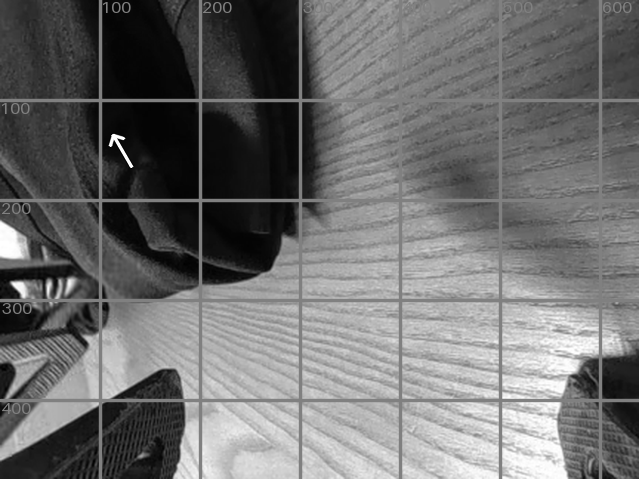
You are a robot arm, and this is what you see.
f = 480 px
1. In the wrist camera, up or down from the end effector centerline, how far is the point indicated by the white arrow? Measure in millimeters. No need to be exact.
That's 39 millimetres up, gripper frame.
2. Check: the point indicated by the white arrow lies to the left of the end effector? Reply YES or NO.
YES.
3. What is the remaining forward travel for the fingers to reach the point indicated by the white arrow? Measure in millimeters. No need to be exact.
Still 69 millimetres.
